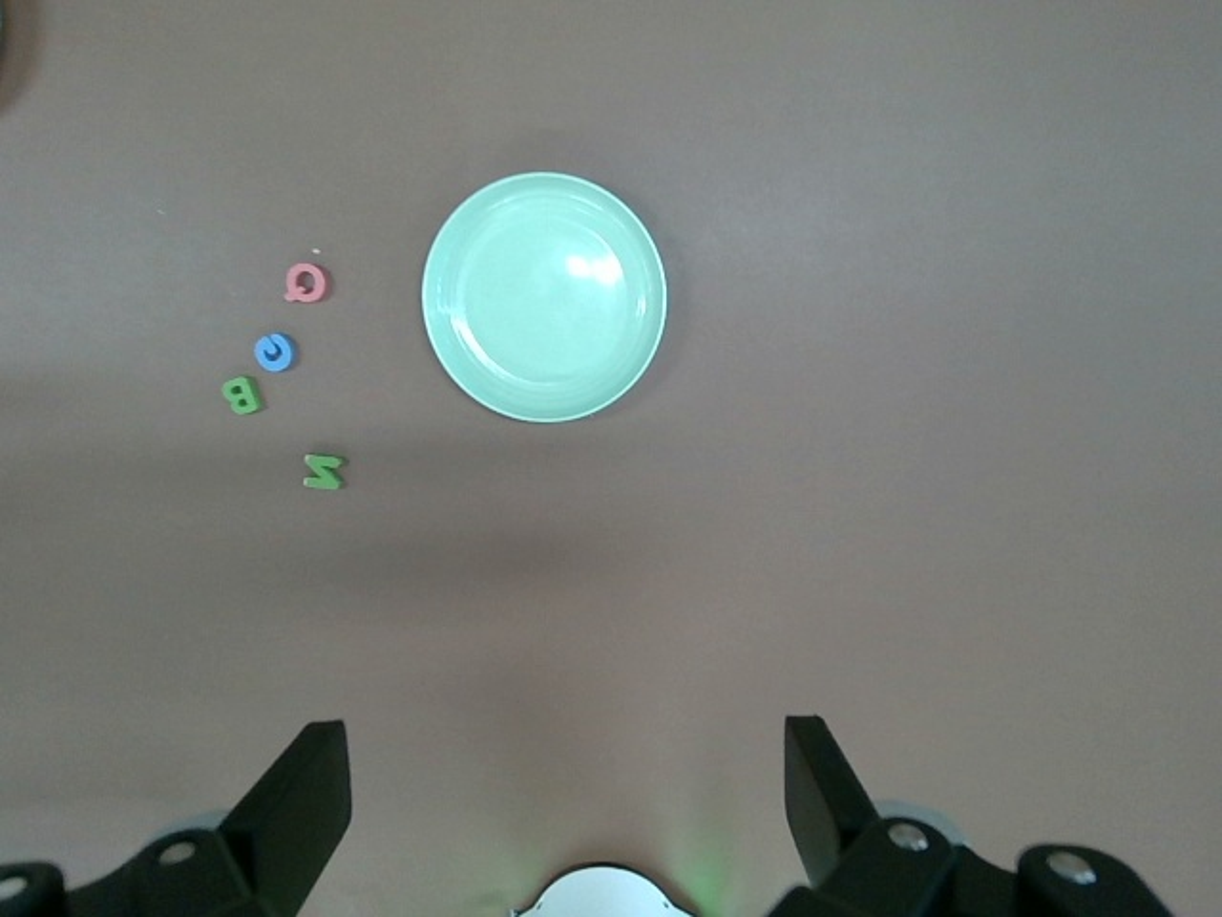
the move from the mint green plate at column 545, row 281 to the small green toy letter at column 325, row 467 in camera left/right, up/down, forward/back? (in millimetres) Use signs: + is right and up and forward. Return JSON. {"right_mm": -198, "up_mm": -155, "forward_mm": 35}
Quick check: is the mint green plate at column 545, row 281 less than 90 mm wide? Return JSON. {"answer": false}
